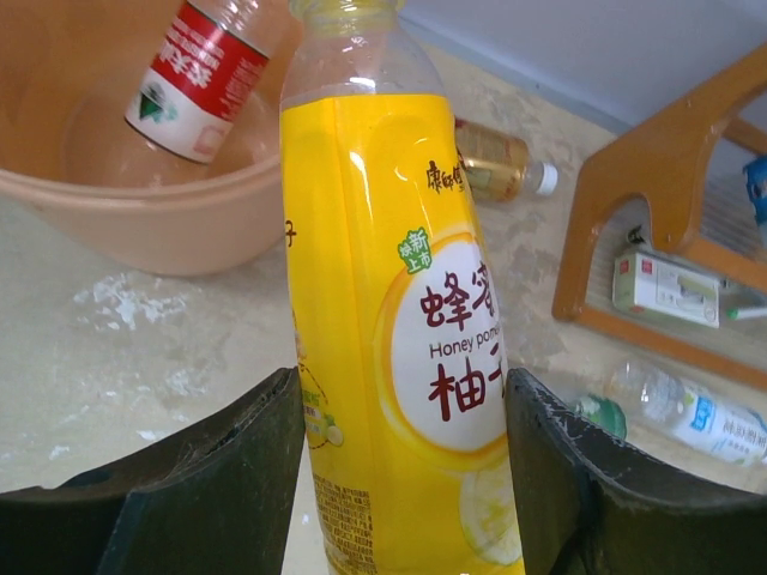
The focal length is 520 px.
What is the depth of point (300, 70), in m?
0.128
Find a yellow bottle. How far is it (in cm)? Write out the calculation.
Position in the image: (398, 336)
Edges: (291, 301), (491, 278)
Span in pixels = √((491 − 291)² + (301 − 278)²) = 201 px
True span ≈ 5.1 cm
Distance from the camera = focal length × true span ÷ span in pixels = 520 × 5.1 ÷ 201 = 13.2 cm
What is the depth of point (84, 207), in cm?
20.1
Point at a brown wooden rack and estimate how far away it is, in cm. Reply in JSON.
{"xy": [686, 156], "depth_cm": 41.7}
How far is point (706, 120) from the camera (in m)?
0.406
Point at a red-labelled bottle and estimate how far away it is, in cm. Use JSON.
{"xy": [197, 74], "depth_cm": 33.9}
